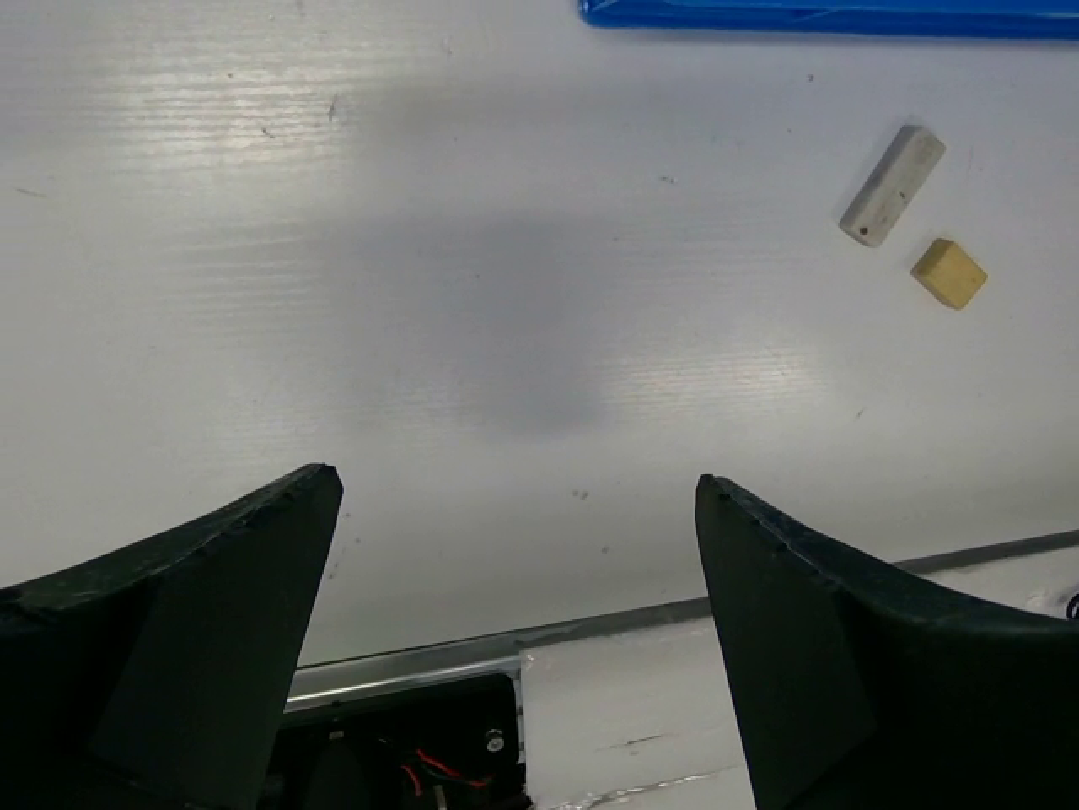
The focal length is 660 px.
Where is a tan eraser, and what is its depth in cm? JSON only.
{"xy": [946, 270], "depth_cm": 33.2}
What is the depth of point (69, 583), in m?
0.081
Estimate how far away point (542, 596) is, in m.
0.370
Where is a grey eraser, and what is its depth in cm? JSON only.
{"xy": [916, 151], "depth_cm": 30.4}
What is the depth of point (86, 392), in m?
0.274
